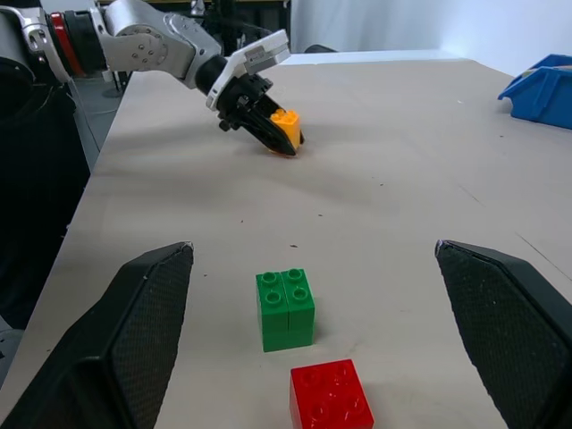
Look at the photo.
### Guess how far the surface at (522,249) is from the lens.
28.7 centimeters

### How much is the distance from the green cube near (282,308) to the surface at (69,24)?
32.9 centimeters

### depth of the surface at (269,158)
40.2 centimeters

